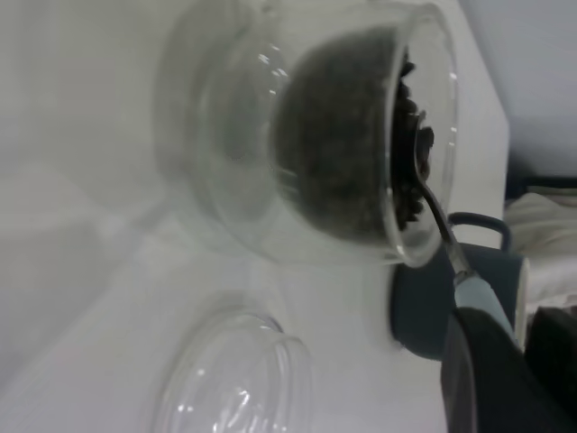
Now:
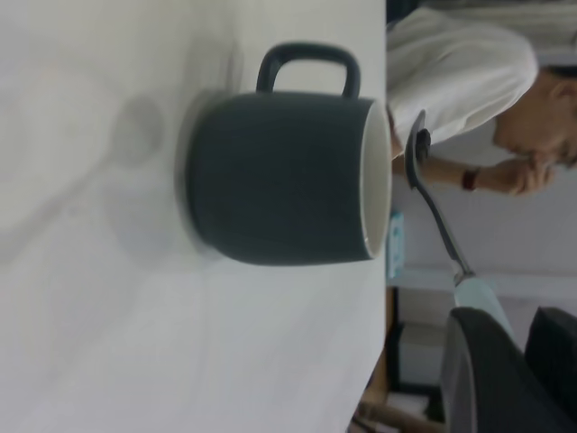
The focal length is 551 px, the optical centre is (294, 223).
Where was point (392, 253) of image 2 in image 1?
hidden
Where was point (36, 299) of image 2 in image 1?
[333, 344]
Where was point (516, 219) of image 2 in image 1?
out of view
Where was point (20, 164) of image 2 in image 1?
[341, 267]
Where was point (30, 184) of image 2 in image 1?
[341, 279]
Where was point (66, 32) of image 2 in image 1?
hidden
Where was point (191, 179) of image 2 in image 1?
[397, 295]
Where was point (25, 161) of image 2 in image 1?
[342, 266]
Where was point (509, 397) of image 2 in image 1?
on the gripper
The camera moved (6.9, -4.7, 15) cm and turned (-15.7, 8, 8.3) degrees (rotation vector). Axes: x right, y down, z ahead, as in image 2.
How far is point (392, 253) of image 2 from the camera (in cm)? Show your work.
In image 1: hidden, so can't triangulate
Depth ≈ 154.8 cm
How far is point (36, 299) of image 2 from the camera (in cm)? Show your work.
In image 1: (333, 344)
Lens distortion: small
Without the rotation = (333, 344) rotated by (15.7, -8, -8.3) degrees = (262, 190)
Shift in x = 262 - 36 = 226 px
Pixels from centre = 262 - 294 = -32 px
Depth = (focal length · move right - pixels from centre · move ahead) / shift = (551 · 6.9 - (-32) · 15) / 226 = (3801.9 - (-480)) / 226 = 4281.9 / 226 = 18.9 cm
